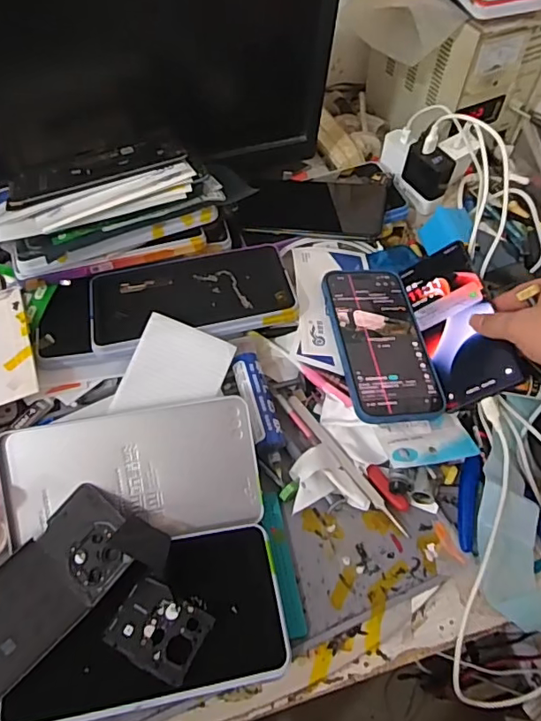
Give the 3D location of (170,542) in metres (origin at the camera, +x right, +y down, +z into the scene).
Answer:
(-0.074, 0.135, 0.391)

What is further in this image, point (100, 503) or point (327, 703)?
point (327, 703)

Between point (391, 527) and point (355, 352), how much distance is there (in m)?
0.152

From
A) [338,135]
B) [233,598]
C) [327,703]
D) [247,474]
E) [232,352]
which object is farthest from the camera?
[327,703]

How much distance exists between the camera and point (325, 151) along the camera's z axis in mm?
649

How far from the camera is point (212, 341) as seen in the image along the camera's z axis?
45.9 cm

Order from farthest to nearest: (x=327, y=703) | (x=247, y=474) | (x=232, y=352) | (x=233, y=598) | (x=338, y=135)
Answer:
(x=327, y=703) → (x=338, y=135) → (x=232, y=352) → (x=247, y=474) → (x=233, y=598)

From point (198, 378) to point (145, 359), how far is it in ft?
0.160

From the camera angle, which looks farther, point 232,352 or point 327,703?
point 327,703

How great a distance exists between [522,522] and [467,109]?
0.487m

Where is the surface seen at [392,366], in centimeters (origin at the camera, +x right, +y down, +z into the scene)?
(10.9, 0.5, 46.8)

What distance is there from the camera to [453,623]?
39.4cm

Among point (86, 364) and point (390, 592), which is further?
point (86, 364)

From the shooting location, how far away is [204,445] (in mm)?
416

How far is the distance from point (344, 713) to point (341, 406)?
79.8cm

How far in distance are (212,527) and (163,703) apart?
11.9cm

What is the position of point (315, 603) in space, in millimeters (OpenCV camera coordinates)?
(33, 182, 395)

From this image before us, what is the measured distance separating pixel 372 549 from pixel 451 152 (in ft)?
1.406

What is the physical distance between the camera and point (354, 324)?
488mm

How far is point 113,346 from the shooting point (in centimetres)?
46.8

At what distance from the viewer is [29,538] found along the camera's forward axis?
395mm

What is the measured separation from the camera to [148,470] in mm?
411

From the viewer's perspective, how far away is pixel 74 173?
0.487 meters
